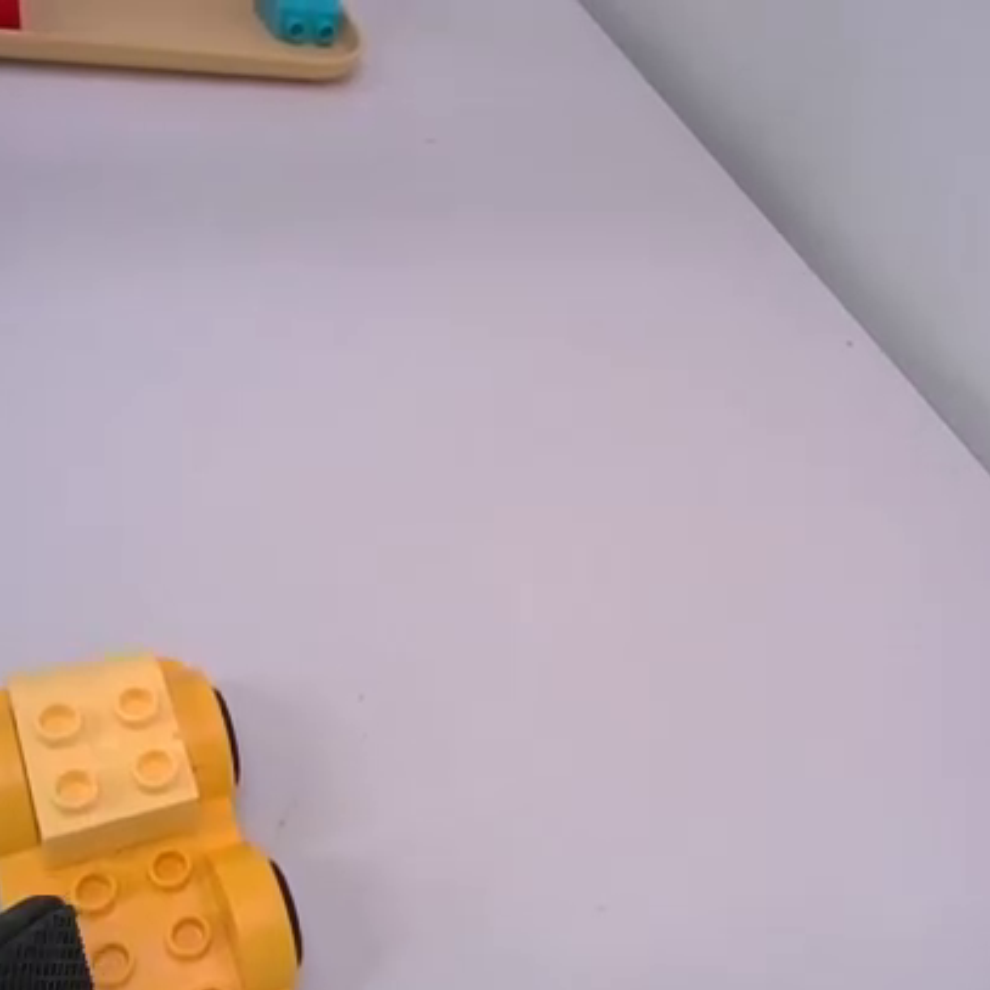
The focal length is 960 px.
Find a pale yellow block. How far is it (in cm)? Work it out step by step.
Pixel: (103, 747)
Edges: (85, 666), (126, 846)
Span in the image = sqrt((126 - 85)**2 + (846 - 666)**2) = 185 px
Real span ~ 4.1 cm
Distance from the camera = focal length * real span / span in the image = 960 * 4.1 / 185 = 21.3 cm
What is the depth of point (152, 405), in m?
0.312
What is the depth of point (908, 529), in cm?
41.7
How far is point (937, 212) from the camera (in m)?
0.486
